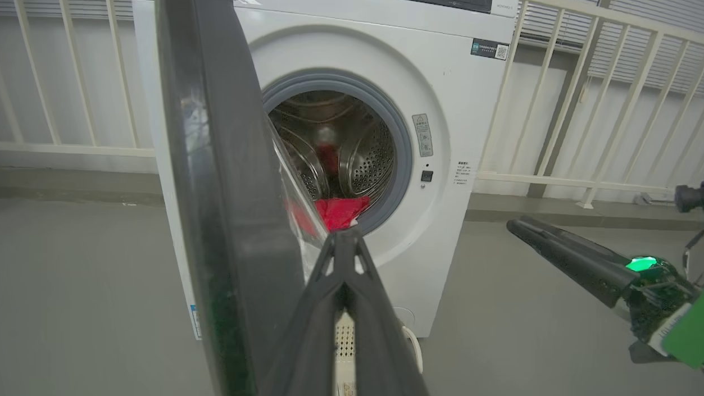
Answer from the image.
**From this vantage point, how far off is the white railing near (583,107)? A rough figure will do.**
approx. 1.6 m

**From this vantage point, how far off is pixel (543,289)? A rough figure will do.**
approx. 1.0 m

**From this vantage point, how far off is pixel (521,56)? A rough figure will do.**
approx. 1.4 m

